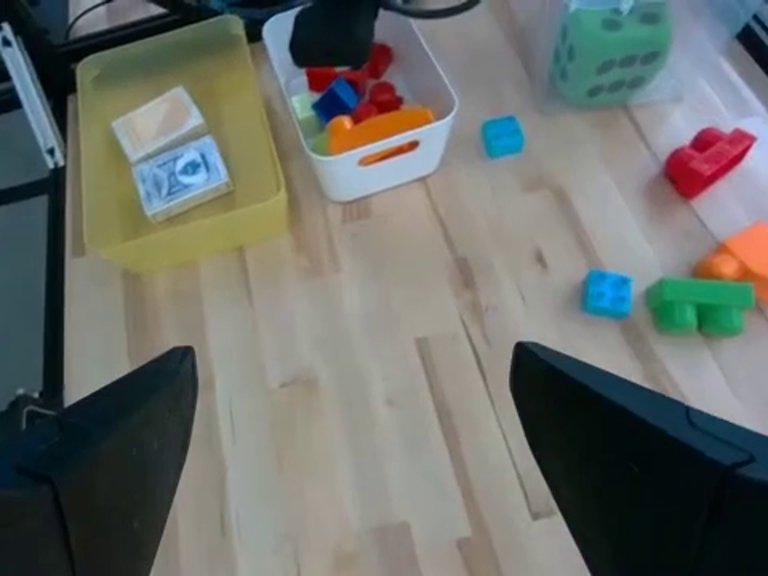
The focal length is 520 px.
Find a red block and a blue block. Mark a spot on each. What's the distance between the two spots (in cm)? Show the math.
Red block: at (698, 165), depth: about 44.0 cm
Blue block: at (605, 285), depth: about 41.9 cm
Difference in the image plane: about 13.8 cm
Depth difference = 44.0 - 41.9 = 2.1 cm
Distance = sqrt(difference in the image plane^2 + depth difference^2) = sqrt(13.8^2 + 2.1^2) = 14.0 cm
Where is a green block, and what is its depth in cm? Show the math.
Pixel: (613, 47)
Opposite edges: (554, 53), (668, 53)
Size in the image = 668 - 554 = 114 px
True size: about 9.8 cm
Distance = focal length * true size / size in the image = 520 * 9.8 / 114 = 44.7 cm
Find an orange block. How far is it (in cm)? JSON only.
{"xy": [756, 258], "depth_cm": 40.0}
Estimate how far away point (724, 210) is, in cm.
45.2
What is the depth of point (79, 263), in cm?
53.1
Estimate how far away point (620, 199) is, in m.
0.471
